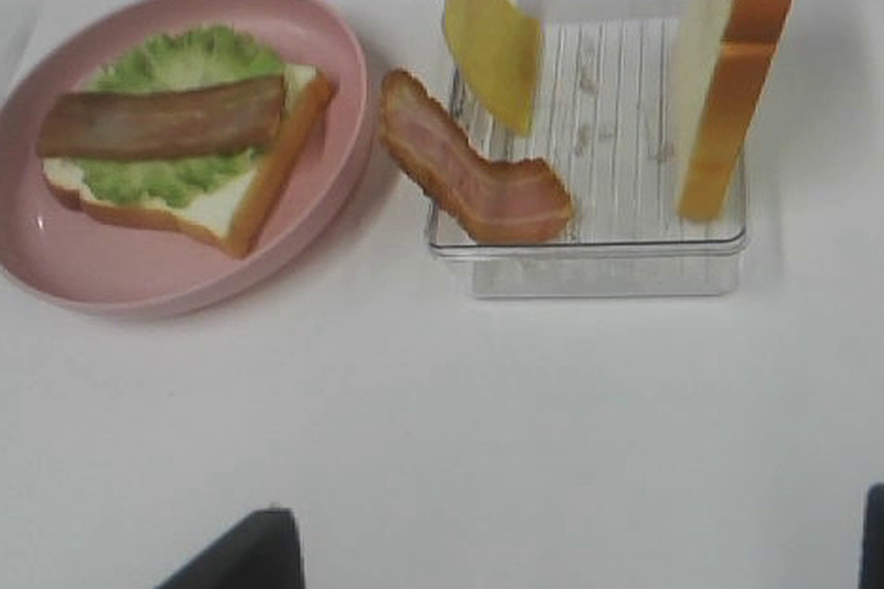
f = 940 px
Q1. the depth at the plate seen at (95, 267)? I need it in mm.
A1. 466

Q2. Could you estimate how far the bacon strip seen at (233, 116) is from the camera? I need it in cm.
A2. 46.4

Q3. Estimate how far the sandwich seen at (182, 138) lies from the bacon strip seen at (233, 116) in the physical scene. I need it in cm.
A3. 2.7

